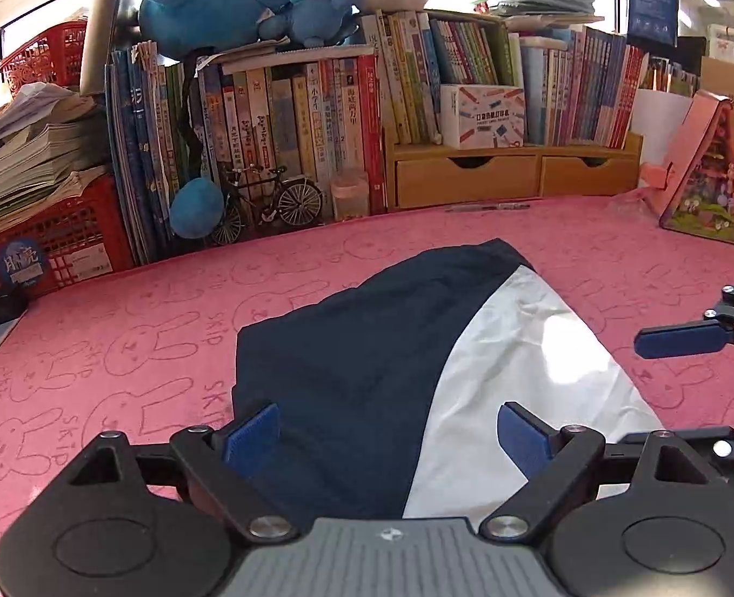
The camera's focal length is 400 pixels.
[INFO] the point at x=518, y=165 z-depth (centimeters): 56.4
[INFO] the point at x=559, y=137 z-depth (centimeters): 58.1
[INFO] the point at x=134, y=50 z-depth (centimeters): 35.2
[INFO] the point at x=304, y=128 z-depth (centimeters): 51.8
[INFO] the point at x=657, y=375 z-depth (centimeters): 26.3
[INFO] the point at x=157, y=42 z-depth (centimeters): 38.5
